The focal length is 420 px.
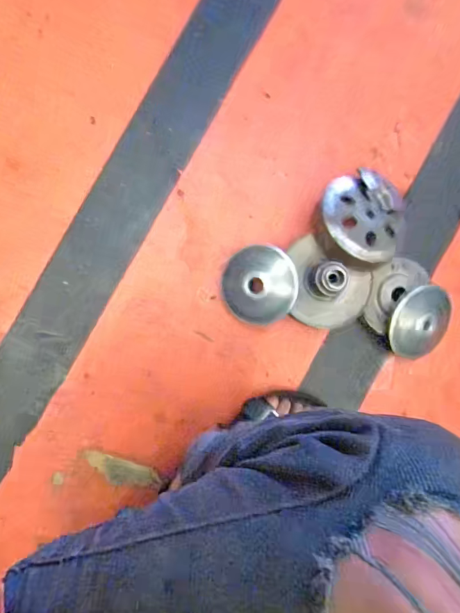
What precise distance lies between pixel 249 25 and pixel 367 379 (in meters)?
0.56

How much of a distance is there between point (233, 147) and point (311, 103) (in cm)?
14.1

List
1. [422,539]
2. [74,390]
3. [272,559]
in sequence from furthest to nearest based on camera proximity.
[74,390], [272,559], [422,539]

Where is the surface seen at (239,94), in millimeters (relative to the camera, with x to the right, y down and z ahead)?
(14, -317, 633)

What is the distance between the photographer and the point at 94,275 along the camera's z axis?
2.040 feet

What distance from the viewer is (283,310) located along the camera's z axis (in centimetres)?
57.6

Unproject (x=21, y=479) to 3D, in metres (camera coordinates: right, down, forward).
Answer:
(-0.303, 0.251, 0.614)

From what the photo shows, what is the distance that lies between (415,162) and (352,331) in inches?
11.11

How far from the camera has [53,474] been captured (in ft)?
2.02

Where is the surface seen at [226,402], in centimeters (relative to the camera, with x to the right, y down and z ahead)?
(-0.6, 14.6, 64.3)

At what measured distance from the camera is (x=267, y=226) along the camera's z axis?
644 millimetres

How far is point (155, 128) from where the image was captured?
61.8cm

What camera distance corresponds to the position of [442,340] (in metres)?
0.65

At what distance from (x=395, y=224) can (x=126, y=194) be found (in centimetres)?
38.9

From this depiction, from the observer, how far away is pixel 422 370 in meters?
0.65

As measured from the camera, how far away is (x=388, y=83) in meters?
0.66

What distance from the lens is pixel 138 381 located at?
632 mm

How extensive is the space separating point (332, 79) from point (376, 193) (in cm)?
20.8

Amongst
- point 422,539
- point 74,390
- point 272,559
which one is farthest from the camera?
point 74,390

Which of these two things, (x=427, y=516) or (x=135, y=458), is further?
(x=135, y=458)

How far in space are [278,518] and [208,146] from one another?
1.834 feet

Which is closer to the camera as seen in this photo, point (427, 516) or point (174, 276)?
point (427, 516)

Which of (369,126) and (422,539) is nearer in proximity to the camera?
(422,539)
